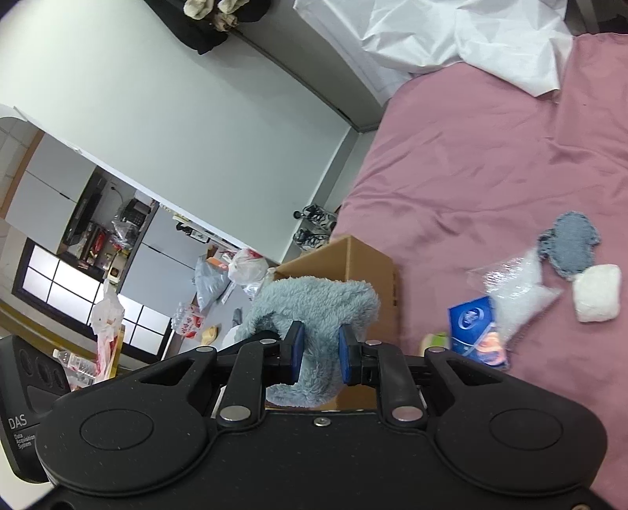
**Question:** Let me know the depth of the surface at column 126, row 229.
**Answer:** ~210 centimeters.

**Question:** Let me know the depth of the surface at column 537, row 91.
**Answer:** ~27 centimeters.

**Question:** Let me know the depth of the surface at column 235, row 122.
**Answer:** ~127 centimeters.

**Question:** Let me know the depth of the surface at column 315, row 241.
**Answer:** ~130 centimeters.

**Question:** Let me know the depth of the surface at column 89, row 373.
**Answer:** ~74 centimeters.

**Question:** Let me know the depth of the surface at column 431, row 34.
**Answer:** ~47 centimeters.

